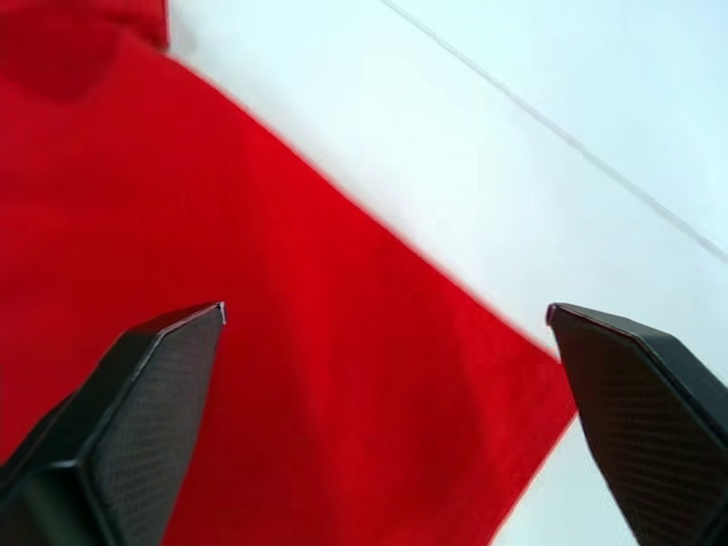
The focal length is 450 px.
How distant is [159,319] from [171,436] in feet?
0.066

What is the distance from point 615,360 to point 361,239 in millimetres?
82

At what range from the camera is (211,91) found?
0.498 feet

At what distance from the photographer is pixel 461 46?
8.04 inches

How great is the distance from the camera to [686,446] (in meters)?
0.060

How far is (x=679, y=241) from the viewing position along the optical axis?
0.590ft

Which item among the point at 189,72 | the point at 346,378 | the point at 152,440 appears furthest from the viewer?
the point at 189,72

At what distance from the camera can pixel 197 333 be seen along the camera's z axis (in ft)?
0.279

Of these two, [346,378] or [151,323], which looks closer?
[151,323]

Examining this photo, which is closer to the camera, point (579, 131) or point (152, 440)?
point (152, 440)

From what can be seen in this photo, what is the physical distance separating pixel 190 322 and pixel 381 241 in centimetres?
7.4

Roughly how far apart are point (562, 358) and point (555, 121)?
0.449 feet

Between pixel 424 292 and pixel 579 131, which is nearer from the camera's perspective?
pixel 424 292

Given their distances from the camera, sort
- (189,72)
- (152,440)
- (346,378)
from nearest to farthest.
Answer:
1. (152,440)
2. (346,378)
3. (189,72)

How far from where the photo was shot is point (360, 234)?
0.462 feet

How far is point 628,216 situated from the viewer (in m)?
0.182

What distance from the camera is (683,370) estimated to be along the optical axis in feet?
0.211

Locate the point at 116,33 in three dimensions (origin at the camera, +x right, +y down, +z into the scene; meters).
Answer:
(-0.085, -0.081, 0.149)

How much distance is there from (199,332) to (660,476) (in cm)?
8.1

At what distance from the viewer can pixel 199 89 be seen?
0.151 m

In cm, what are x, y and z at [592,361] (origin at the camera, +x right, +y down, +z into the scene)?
(4.2, 1.7, 8.3)

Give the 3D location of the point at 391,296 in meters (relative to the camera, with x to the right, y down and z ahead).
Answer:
(0.008, 0.008, 0.132)

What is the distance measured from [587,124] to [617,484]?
16.7 cm
